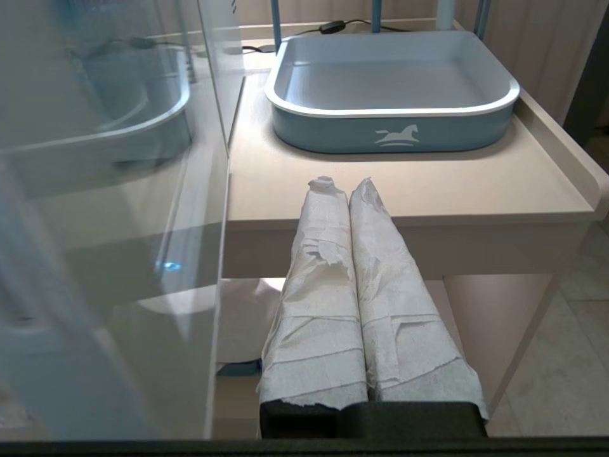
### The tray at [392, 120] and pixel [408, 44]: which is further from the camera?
pixel [408, 44]

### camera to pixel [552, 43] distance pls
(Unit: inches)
around 38.6 inches

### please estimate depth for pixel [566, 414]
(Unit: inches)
around 45.0 inches

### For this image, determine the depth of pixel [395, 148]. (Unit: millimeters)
around 535 millimeters

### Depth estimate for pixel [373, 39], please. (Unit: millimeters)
around 766 millimeters

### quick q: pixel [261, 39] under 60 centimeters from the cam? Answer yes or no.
no

